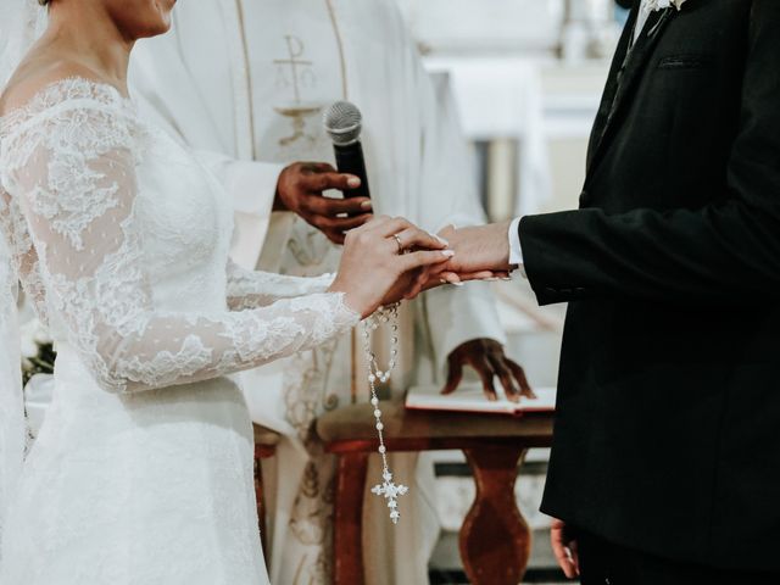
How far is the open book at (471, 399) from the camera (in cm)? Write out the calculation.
Opposite edges: (406, 396), (555, 401)
True size ~ 39.3 cm
Apparent size = sqrt((555 - 406)**2 + (401 - 396)**2) = 149 px
Focal length ~ 1030 px
Depth = focal length * true size / apparent size = 1030 * 39.3 / 149 = 271.7 cm
